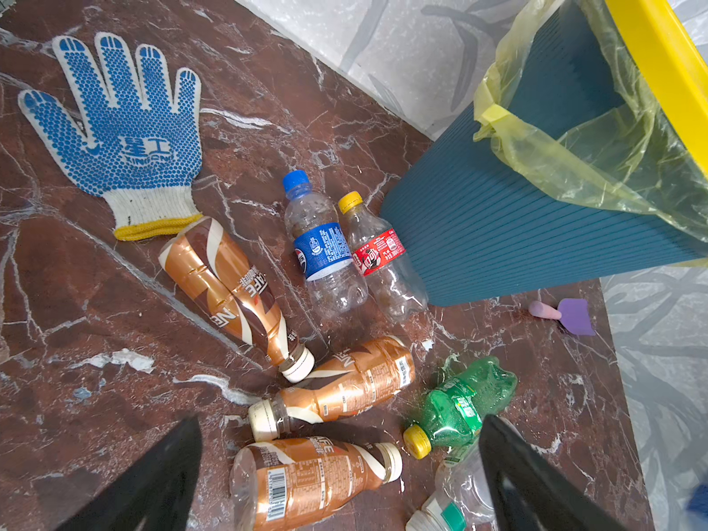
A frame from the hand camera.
Q: Using screen coordinates where y increases downward, is the dy needed to move a cursor from the blue-dotted glove to the brown bottle at x=207, y=264 negative or positive? Format: JSON
A: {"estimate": "positive"}
Q: Would taping a card over the left half of the image leave the blue-dotted glove mostly uncovered? Format: JSON
A: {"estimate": "no"}
Q: If I push the blue-dotted glove from its left side, will it move away from the centre or toward the centre of the photo? Format: JSON
A: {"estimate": "toward the centre"}
Q: Which of the blue-dotted glove or the brown bottle at x=207, y=264 survives longer if the picture is cropped downward from its top? Format: JSON
A: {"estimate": "the brown bottle"}
